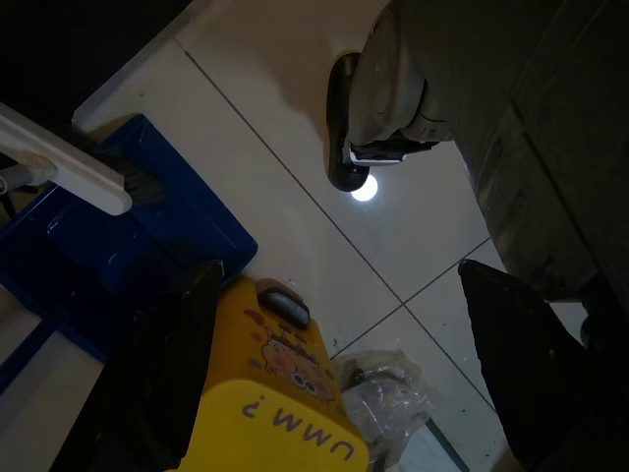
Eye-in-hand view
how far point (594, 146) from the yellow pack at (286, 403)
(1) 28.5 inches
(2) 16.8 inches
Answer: 2
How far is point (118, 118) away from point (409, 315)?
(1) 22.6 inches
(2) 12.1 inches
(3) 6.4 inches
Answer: 1
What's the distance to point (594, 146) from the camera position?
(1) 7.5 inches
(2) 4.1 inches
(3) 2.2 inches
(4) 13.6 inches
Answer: 2
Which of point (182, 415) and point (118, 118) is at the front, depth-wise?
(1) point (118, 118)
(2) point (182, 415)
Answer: 2
